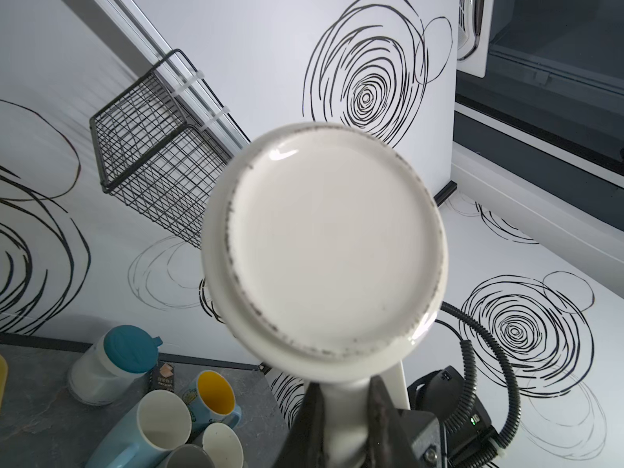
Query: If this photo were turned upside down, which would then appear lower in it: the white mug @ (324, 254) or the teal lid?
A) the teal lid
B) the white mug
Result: B
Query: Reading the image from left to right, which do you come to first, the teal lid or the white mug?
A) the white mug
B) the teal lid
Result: B
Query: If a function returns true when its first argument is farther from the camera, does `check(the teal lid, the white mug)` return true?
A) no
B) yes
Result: B
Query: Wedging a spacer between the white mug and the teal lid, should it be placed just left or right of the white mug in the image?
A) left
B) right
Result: A
